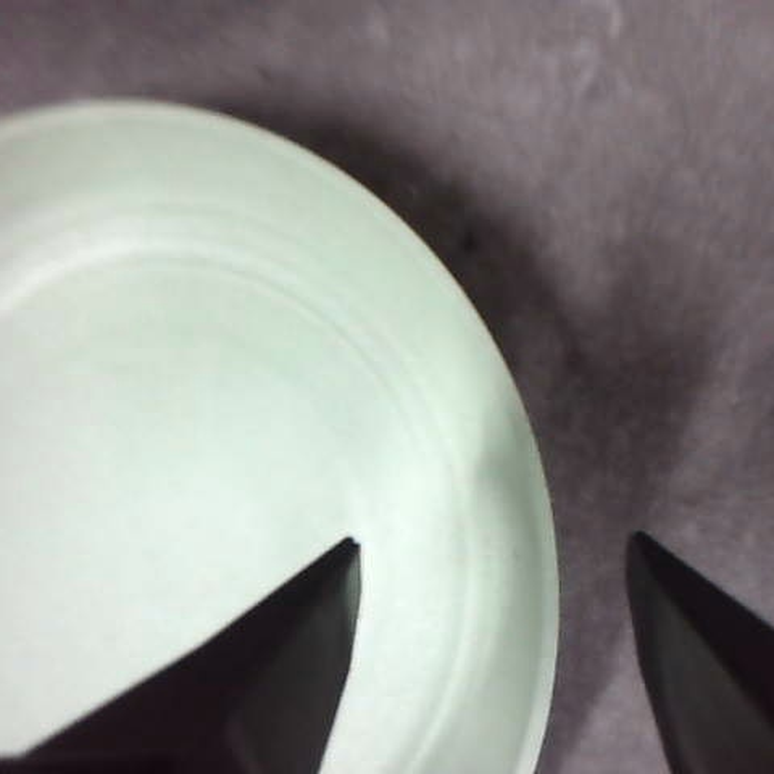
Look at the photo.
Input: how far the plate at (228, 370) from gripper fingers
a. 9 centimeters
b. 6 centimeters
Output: a.
